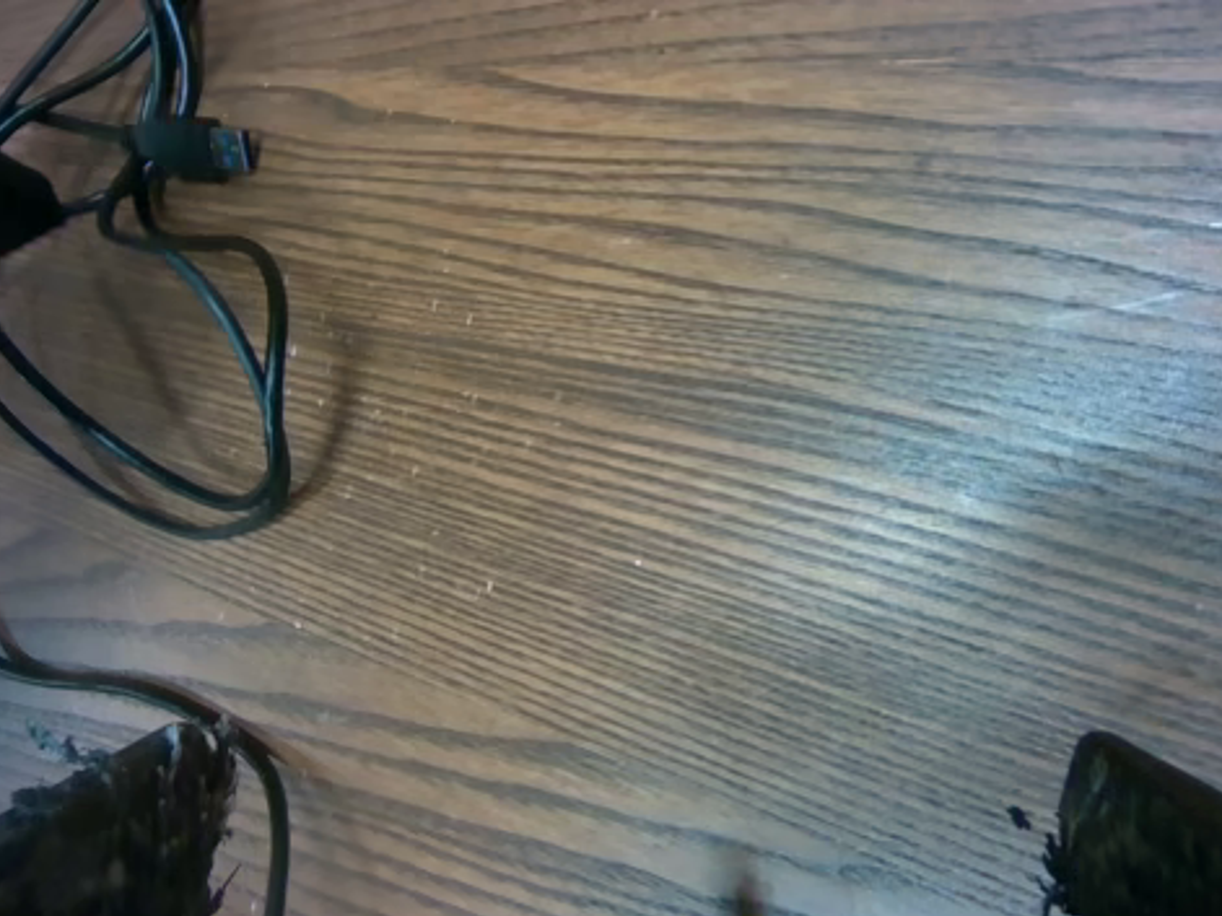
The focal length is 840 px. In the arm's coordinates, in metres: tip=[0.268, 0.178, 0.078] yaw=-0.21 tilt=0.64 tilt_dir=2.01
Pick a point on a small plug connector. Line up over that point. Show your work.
Small plug connector: at (206, 151)
Going straight down, the gripper lands at: (831, 658)
Error right in the image: about -0.198 m
Error up in the image: about 0.143 m
Image right, in the arm's axes = (cos(yaw), sin(yaw)) = (cos(-0.21), sin(-0.21)) = (0.978, -0.208)
Image up, in the arm's axes = (-sin(yaw), cos(yaw)) = (0.208, 0.978)
Move = error right * image right + error up * image up = -0.198 * (0.978, -0.208) + 0.143 * (0.208, 0.978) = (-0.164, 0.181) m
Goal = tip + move = (0.268, 0.178) + (-0.164, 0.181) = (0.104, 0.359) m
Length of the move = sqrt((-0.164)^2 + 0.181^2) = 0.244 m
Lined up before the move (within 0.02 m)? 0.244 >= 0.02, so no
